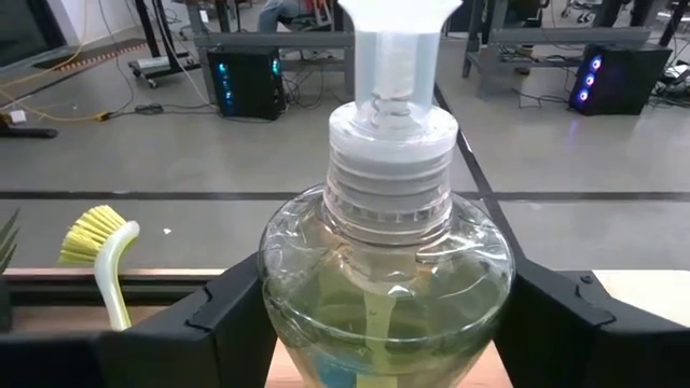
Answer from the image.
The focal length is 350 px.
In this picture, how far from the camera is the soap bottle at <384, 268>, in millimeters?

72mm.

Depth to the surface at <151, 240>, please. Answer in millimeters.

1614mm.

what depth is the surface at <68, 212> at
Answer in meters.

1.787m.

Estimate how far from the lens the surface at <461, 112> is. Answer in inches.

114.8in.

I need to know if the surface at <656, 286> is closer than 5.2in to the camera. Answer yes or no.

No.

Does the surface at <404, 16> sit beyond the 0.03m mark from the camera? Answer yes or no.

Yes.

